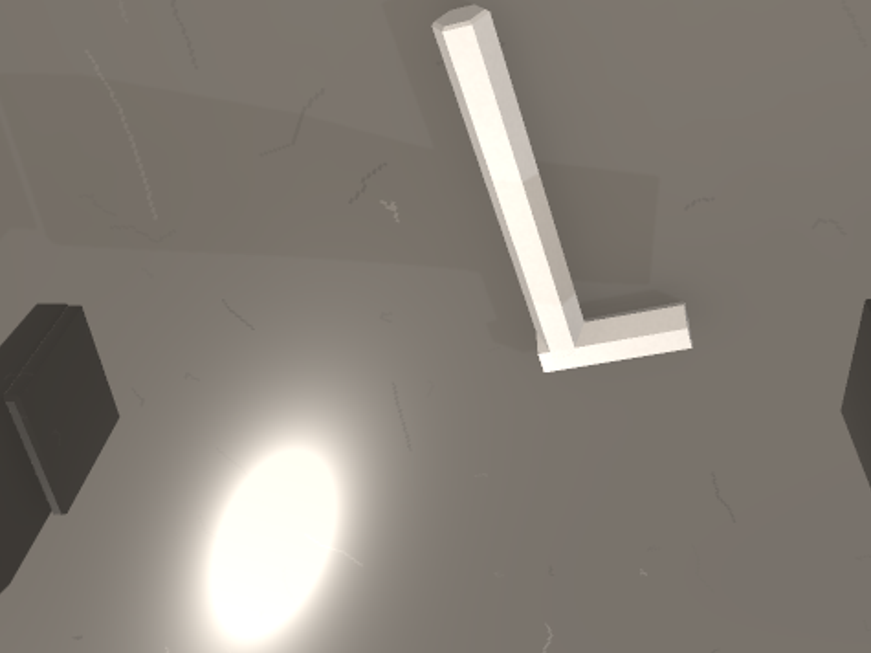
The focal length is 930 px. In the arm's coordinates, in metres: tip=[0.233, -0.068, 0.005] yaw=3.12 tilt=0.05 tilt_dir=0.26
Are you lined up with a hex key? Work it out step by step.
Hex key: at (532, 213)
Where the gripper would land: (497, 242)
Offset right in the picture ≈ 0.007 m
Offset up in the picture ≈ 0.010 m
Picture right, in the arm's axes = (cos(yaw), sin(yaw)) = (cos(3.12), sin(3.12)) = (-1.000, 0.022)
Picture up, in the arm's axes = (-sin(yaw), cos(yaw)) = (-0.022, -1.000)
Move = offset right × picture right + offset up × picture up = 0.007 × (-1.000, 0.022) + 0.010 × (-0.022, -1.000) = (-0.007, -0.010) m
Goal = tip + move = (0.233, -0.068) + (-0.007, -0.010) = (0.226, -0.078) m
Length of the move = √((-0.007)² + (-0.010)²) = 0.012 m
Lined up (within 0.02 m)? 0.012 < 0.02, so yes
